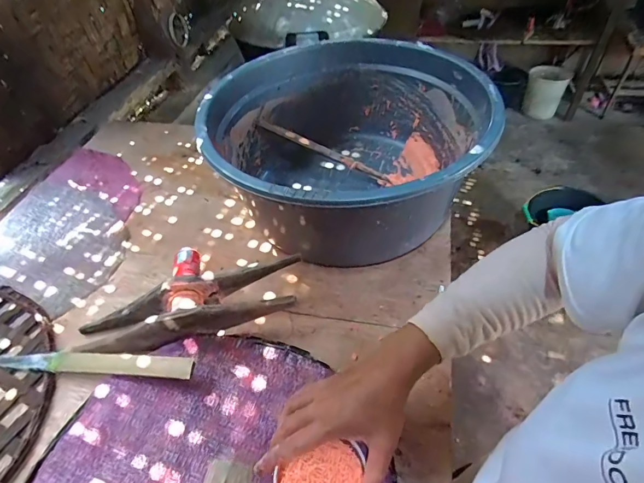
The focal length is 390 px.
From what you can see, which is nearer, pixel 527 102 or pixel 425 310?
pixel 425 310

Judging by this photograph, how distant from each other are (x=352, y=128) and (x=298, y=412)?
1.842 ft

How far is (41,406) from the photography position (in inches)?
17.04

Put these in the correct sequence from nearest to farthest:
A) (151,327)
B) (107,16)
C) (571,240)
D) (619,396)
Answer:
(619,396) → (571,240) → (151,327) → (107,16)

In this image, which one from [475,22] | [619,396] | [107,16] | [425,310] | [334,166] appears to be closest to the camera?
[619,396]

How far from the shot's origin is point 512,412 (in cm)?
129.6

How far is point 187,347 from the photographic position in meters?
0.463

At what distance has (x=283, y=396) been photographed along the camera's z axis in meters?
0.429

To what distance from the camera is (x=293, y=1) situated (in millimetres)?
1015

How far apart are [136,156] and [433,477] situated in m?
0.745

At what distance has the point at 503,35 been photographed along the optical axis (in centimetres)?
211.2

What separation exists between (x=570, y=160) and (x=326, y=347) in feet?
7.553

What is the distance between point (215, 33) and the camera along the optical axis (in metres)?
1.484

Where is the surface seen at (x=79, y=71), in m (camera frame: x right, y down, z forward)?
(-0.595, -0.418, 0.952)

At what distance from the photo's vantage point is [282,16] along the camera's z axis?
39.56 inches

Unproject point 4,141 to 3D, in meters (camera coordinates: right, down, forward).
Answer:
(-0.656, -0.207, 0.803)

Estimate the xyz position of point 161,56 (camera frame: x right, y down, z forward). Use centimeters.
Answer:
(-48.0, -55.1, 115.6)

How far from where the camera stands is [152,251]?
2.011 feet

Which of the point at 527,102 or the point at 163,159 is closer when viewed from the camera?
the point at 163,159

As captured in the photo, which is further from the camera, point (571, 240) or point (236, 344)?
point (236, 344)

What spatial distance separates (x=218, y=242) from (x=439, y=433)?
41.1cm

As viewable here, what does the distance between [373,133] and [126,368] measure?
574 millimetres

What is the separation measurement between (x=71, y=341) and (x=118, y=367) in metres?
0.108
